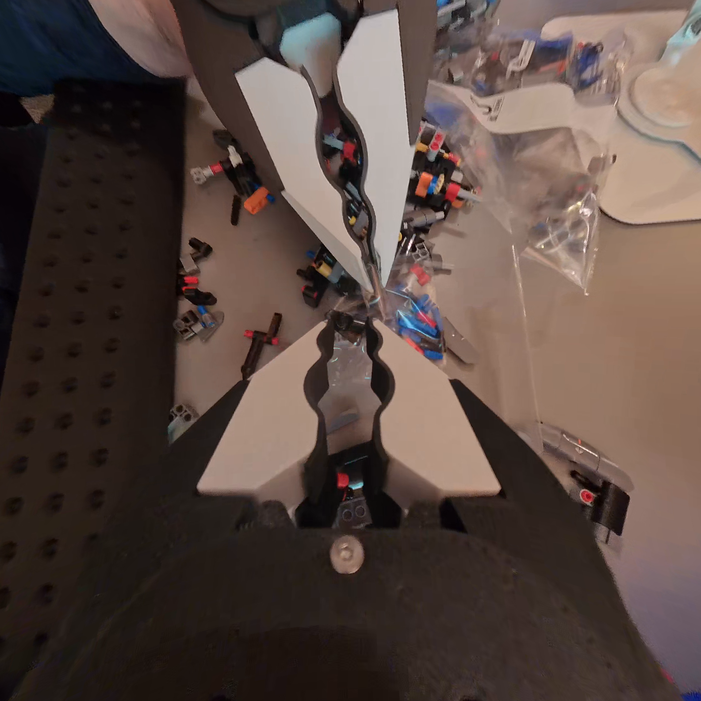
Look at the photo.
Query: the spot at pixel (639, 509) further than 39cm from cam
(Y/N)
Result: N
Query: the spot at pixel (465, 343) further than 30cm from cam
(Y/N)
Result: N
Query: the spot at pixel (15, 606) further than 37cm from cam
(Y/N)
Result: N
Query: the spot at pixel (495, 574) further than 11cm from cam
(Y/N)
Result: N
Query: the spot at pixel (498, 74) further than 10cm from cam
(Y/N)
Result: Y
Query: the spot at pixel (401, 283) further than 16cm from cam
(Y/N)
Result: Y
